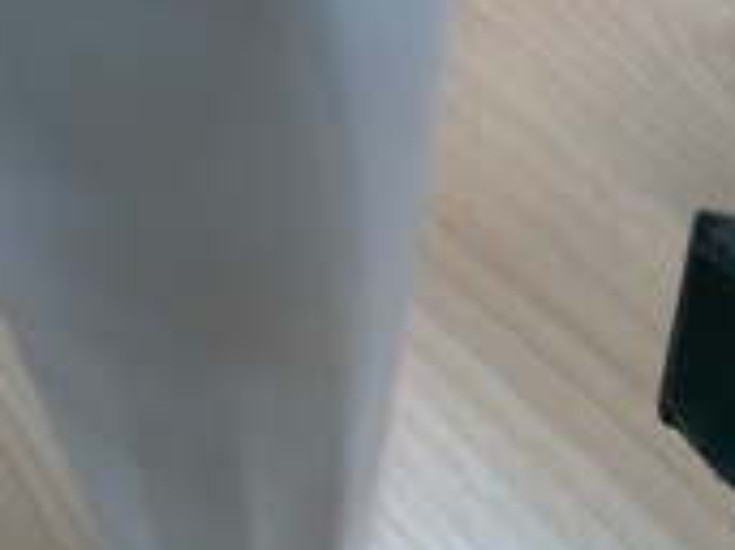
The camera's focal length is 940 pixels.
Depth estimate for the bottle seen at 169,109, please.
Around 78 millimeters.
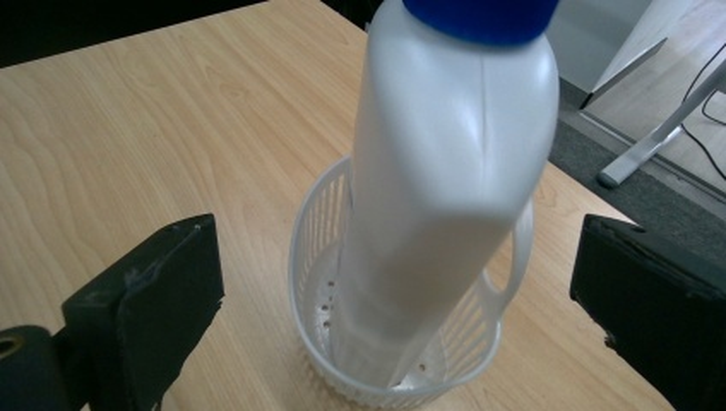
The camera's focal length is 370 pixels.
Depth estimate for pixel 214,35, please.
Around 456 millimeters.
